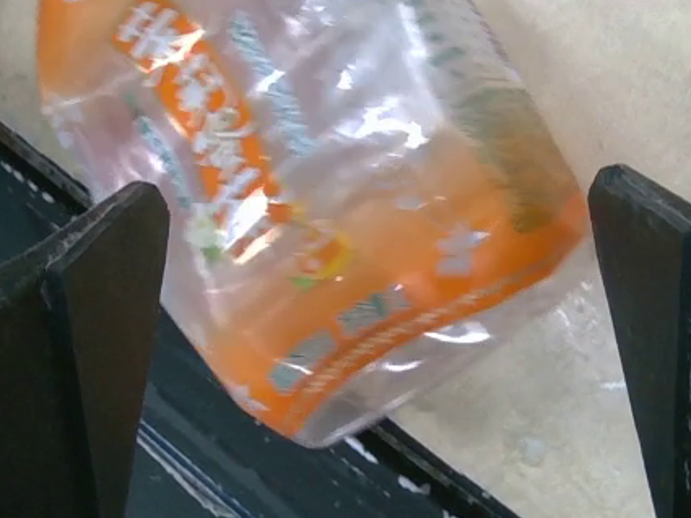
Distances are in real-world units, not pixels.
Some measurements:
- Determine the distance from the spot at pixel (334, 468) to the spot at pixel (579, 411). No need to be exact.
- 0.08 metres
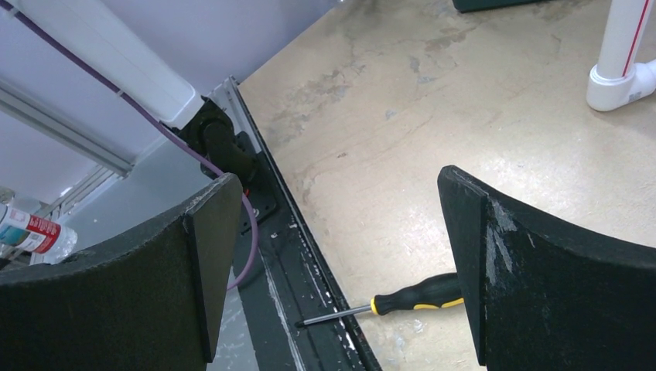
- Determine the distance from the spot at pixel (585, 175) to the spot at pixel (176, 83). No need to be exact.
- 0.49 metres
